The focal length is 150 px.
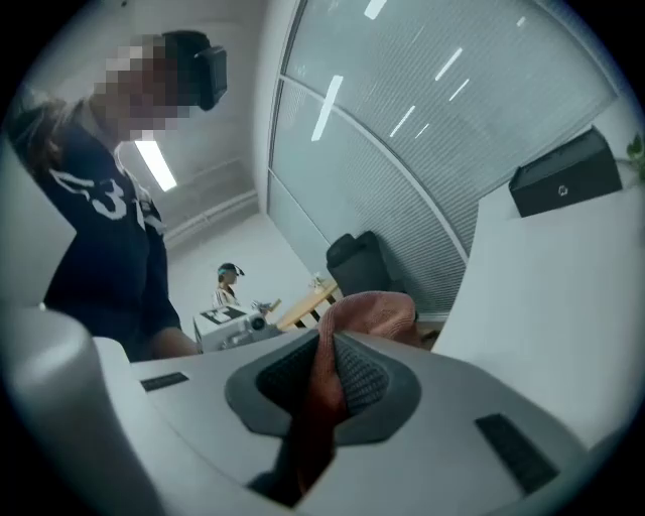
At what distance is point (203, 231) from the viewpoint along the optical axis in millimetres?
2463

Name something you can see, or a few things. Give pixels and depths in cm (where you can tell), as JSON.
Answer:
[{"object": "reddish-brown cloth", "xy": [368, 311], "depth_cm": 12.1}, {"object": "black box", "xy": [564, 176]}]

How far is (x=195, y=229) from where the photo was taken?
2105mm

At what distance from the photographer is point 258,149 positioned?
168.4 centimetres

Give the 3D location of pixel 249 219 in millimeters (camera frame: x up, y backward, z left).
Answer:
(740, -2771, 1496)

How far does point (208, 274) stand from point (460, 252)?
323.5cm

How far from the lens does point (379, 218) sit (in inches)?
40.51

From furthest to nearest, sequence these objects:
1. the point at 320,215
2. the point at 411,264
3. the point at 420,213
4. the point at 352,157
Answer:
the point at 320,215 → the point at 411,264 → the point at 352,157 → the point at 420,213

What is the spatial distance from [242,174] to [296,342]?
3393 millimetres

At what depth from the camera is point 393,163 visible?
73.6 centimetres

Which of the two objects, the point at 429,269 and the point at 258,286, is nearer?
the point at 429,269

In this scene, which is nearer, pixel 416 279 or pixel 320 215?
pixel 416 279

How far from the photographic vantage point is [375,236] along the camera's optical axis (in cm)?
110.4

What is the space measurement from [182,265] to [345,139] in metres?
3.171

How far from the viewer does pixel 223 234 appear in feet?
8.420

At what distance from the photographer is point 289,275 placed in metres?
2.588

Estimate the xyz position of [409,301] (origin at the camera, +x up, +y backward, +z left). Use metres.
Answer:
(-0.040, -0.123, -0.075)

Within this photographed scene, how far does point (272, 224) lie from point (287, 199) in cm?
112.1
